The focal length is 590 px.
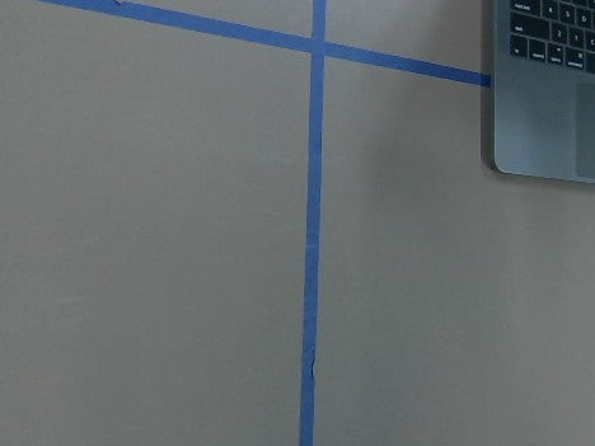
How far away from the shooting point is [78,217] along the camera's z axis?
33.3 cm

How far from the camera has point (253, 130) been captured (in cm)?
38.0

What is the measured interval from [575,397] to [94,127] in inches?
16.48

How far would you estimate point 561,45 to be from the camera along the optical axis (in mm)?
492

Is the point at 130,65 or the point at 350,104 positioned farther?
the point at 350,104

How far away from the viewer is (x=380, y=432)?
0.407m

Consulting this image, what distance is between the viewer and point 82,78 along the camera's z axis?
1.107 ft

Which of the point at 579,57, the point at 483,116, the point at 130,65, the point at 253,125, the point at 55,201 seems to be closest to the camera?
the point at 55,201

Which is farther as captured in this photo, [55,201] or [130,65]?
[130,65]

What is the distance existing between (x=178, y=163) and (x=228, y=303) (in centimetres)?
9.2

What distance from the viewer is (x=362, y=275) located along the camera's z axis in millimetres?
408

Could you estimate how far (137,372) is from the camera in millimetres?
342

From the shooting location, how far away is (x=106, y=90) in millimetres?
343

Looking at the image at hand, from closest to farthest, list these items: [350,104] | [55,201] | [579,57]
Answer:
[55,201]
[350,104]
[579,57]

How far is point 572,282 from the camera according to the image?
0.489 m

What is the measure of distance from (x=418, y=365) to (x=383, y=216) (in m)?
0.109

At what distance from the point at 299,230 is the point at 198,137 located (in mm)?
89

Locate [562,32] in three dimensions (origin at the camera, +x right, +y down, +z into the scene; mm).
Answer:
(219, -158, 493)

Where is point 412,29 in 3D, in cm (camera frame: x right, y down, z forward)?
(8.5, -14.2, 43.7)

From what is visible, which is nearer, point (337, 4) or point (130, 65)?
point (130, 65)

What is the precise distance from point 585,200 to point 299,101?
26.8 cm

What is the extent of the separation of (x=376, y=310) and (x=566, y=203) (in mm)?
199

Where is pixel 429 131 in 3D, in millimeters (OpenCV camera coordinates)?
(97, -68, 438)
